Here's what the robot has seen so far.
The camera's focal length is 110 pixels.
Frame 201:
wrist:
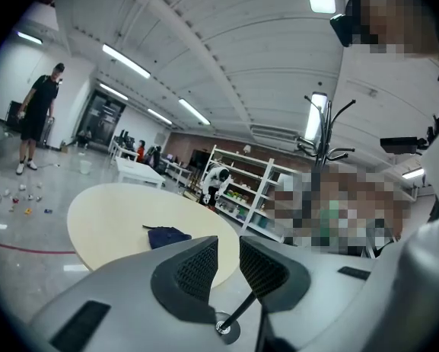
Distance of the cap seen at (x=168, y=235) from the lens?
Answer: The camera is 0.42 meters from the cap seen at (x=168, y=235).
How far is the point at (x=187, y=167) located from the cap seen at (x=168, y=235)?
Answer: 4.64 meters
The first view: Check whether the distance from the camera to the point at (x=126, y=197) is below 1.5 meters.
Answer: yes
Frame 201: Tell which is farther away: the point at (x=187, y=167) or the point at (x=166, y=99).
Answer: Probably the point at (x=187, y=167).
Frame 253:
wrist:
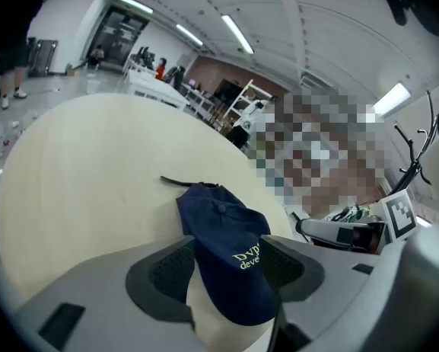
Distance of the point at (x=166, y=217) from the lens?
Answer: It's roughly 0.18 meters from the lens.
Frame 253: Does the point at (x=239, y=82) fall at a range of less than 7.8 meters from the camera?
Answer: yes
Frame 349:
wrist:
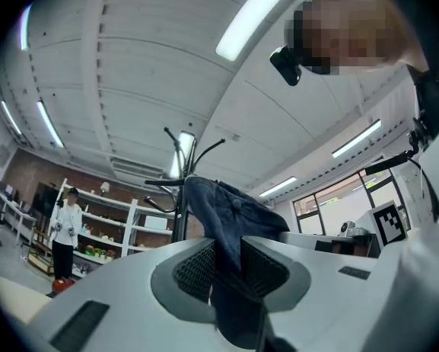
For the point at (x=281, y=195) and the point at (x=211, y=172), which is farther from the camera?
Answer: The point at (x=281, y=195) is the more distant one.
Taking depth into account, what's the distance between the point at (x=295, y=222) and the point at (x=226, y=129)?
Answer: Best guess: 4.09 meters.
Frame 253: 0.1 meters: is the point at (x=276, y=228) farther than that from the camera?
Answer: yes
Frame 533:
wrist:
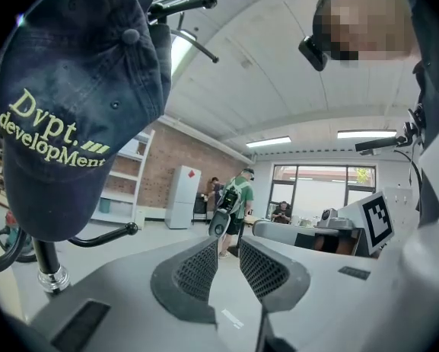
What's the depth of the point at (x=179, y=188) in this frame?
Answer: The depth is 2.55 meters.
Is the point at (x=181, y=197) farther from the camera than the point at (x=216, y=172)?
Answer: no
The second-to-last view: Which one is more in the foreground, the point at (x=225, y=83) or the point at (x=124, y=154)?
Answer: The point at (x=225, y=83) is nearer.
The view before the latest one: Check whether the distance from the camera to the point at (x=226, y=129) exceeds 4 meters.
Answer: no
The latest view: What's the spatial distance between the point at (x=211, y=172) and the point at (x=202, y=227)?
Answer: Roughly 1.76 meters in a straight line.
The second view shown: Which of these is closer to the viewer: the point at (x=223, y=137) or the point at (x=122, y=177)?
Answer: The point at (x=122, y=177).
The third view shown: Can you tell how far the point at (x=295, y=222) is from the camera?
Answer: Roughly 3.61 meters from the viewpoint.
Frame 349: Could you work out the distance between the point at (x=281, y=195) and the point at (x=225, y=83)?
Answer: Roughly 4.45 meters in a straight line.
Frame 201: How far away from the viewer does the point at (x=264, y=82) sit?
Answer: Around 1.63 meters.
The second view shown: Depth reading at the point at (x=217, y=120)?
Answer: Estimated at 3.61 meters.
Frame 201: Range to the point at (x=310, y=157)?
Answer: The point at (x=310, y=157) sits about 2.66 meters away.
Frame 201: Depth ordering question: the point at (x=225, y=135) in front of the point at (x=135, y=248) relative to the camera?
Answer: no
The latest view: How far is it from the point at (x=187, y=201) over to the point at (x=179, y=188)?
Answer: Around 0.41 meters.
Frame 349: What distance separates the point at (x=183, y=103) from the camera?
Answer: Roughly 1.45 meters.
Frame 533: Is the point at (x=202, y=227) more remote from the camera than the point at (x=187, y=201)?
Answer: yes
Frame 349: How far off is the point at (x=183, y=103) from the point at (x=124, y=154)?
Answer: The distance is about 2.02 meters.
